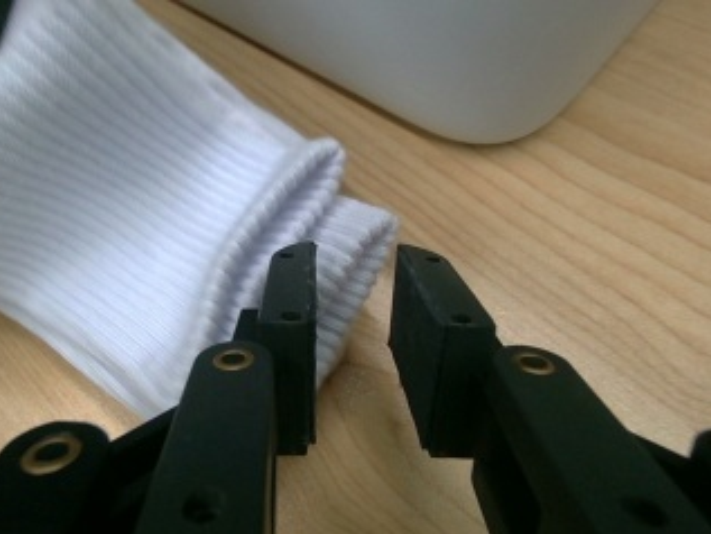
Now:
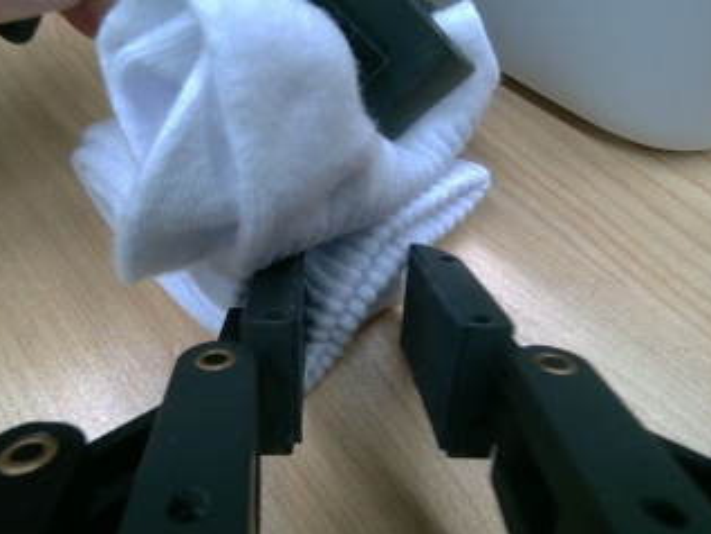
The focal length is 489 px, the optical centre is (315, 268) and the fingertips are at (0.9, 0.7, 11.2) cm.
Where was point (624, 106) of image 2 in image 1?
[436, 112]
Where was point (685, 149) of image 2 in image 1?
[498, 141]
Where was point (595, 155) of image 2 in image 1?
[427, 154]
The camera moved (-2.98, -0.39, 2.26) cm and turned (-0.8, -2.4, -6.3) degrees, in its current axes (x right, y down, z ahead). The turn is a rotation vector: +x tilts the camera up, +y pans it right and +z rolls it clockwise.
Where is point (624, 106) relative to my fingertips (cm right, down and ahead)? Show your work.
Match in image 1: (436, 112)
Lens distortion: small
With the camera's turn undone = (436, 112) rotated by (0.8, 2.4, 6.3) degrees = (476, 118)
Disparity in x = 476 - 624 = -148 px
Pixels from centre = 476 - 315 = 161 px
Depth = (focal length · move right - pixels from centre · move ahead) / disparity = (489 · (-2.98) - 161 · 2.26) / (-148) = (-1457.22 - 363.86) / (-148) = -1821.08 / (-148) = 12.3 cm
Right of the camera = (x - centre x) · depth / focal length = (624 - 315) · 12.3 / 489 = 7.8 cm
Down from the camera = (y - centre y) · depth / focal length = (106 - 268) · 12.3 / 489 = -4.1 cm
Offset = (right, down, depth) - fingertips = (7.8, -4.1, 12.3) - (0.9, 0.7, 11.2) = (6.9, -4.8, 1.1) cm
Would closing now pinch that exact spot? no
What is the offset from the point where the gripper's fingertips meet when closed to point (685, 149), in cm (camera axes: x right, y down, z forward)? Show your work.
Match in image 1: (498, 141)
Lens distortion: small
With the camera's turn undone = (498, 141) rotated by (0.8, 2.4, 6.3) degrees = (536, 154)
Disparity in x = 536 - 685 = -149 px
Pixels from centre = 536 - 315 = 221 px
Depth = (focal length · move right - pixels from centre · move ahead) / disparity = (489 · (-2.98) - 221 · 2.26) / (-149) = (-1457.22 - 499.46) / (-149) = -1956.68 / (-149) = 13.1 cm
Right of the camera = (x - centre x) · depth / focal length = (685 - 315) · 13.1 / 489 = 9.9 cm
Down from the camera = (y - centre y) · depth / focal length = (149 - 268) · 13.1 / 489 = -3.2 cm
Offset = (right, down, depth) - fingertips = (9.9, -3.2, 13.1) - (0.9, 0.7, 11.2) = (9.0, -3.9, 1.9) cm
Would closing now pinch that exact spot? no
